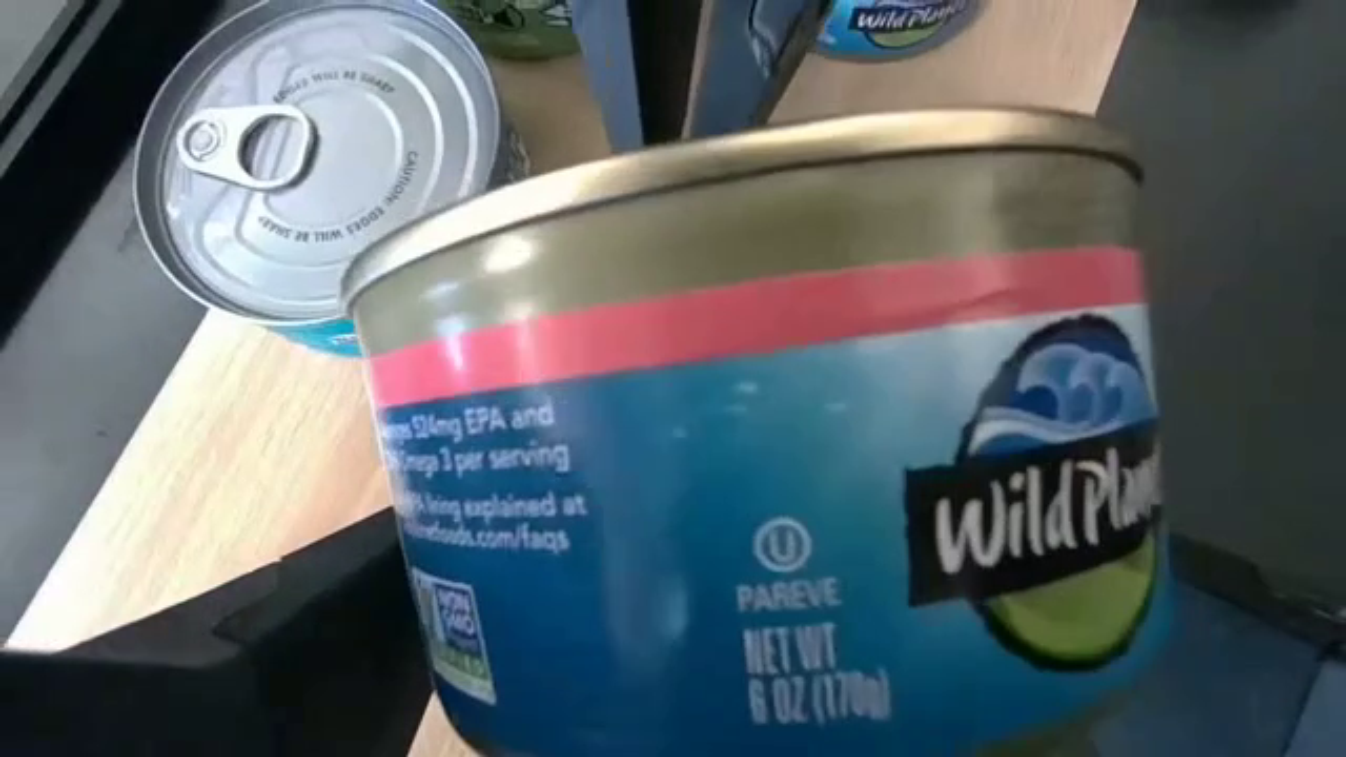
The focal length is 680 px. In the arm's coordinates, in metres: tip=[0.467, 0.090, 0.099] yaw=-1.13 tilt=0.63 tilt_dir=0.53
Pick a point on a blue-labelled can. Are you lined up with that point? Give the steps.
Blue-labelled can: pixel (779, 505)
Spot straight below the gripper: (741, 503)
Offset right in the image ≈ 0.001 m
Offset up in the image ≈ -0.006 m
Image right, in the arm's axes = (cos(yaw), sin(yaw)) = (cos(-1.13), sin(-1.13)) = (0.427, -0.904)
Image up, in the arm's axes = (-sin(yaw), cos(yaw)) = (0.904, 0.427)
Move = offset right × image right + offset up × image up = 0.001 × (0.427, -0.904) + (-0.006) × (0.904, 0.427) = (-0.005, -0.003) m
New position = tip + move = (0.467, 0.090) + (-0.005, -0.003) = (0.462, 0.087) m
Distance to move = √((-0.005)² + (-0.003)²) = 0.006 m
Lined up (within 0.02 m)? 0.006 < 0.02, so yes
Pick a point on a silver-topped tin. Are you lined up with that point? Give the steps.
Silver-topped tin: pixel (316, 171)
Spot straight below the gripper: (741, 503)
Offset right in the image ≈ -0.093 m
Offset up in the image ≈ 0.077 m
Image right, in the arm's axes = (cos(yaw), sin(yaw)) = (cos(-1.13), sin(-1.13)) = (0.427, -0.904)
Image up, in the arm's axes = (-sin(yaw), cos(yaw)) = (0.904, 0.427)
Move = offset right × image right + offset up × image up = -0.093 × (0.427, -0.904) + 0.077 × (0.904, 0.427) = (0.030, 0.117) m
New position = tip + move = (0.467, 0.090) + (0.030, 0.117) = (0.497, 0.207) m
Distance to move = √(0.030² + 0.117²) = 0.121 m
Lined up (within 0.02 m)? 0.121 ≥ 0.02, so no
